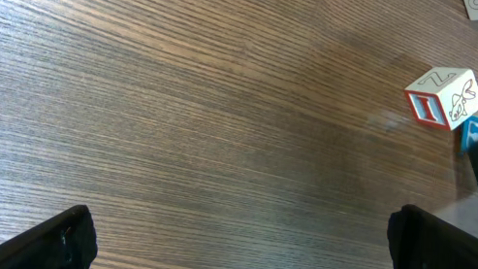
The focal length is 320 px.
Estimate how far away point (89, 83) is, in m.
0.168
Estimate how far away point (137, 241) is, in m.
0.190
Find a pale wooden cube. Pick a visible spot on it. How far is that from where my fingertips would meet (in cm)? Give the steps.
Where the fingertips would meet: at (243, 222), depth: about 9.5 cm
Pale wooden cube: at (443, 94), depth: about 19.7 cm
Forward = object depth - fingertip depth = 19.7 - 9.5 = 10.2 cm
Right of the fingertips: about 12.5 cm
Down from the fingertips: about -4.4 cm
Straight-line distance = sqrt(forward^2 + right^2 + down^2) = sqrt(10.2^2 + 12.5^2 + (-4.4)^2) = 16.7 cm
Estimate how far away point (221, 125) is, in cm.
19.2
